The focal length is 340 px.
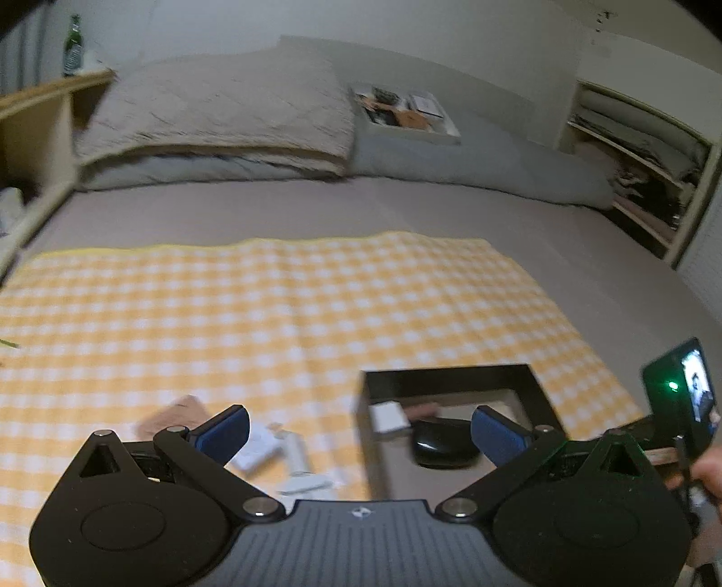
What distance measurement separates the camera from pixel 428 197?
848 millimetres

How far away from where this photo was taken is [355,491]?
280 mm

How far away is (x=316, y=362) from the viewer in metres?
0.39

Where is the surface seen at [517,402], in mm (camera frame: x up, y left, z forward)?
(-89, -184, 357)

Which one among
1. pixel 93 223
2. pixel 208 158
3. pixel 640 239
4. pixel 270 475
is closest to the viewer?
pixel 270 475

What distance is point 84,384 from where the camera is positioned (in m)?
0.28

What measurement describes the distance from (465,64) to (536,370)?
119.4 centimetres

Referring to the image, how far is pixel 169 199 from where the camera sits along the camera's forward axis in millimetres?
622

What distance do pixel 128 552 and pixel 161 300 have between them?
443 mm

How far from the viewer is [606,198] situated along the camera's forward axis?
3.605ft

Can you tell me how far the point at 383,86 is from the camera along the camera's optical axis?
0.92m

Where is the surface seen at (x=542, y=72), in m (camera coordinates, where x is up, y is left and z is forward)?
(1.113, -0.800, 0.999)

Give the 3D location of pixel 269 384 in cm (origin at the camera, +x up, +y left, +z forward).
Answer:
(-6.4, 9.8, 35.4)

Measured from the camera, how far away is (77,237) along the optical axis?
452 millimetres

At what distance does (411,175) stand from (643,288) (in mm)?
798

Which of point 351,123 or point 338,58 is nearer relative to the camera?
point 351,123

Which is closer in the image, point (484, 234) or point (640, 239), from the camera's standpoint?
point (484, 234)

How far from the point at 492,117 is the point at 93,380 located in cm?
151.7

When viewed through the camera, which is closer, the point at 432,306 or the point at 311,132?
the point at 432,306

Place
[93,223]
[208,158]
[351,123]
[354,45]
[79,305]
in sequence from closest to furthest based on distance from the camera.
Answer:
[79,305]
[93,223]
[208,158]
[351,123]
[354,45]

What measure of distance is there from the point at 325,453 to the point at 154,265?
384 mm

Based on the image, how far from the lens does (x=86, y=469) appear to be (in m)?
0.06

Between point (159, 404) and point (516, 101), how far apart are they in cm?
157.7
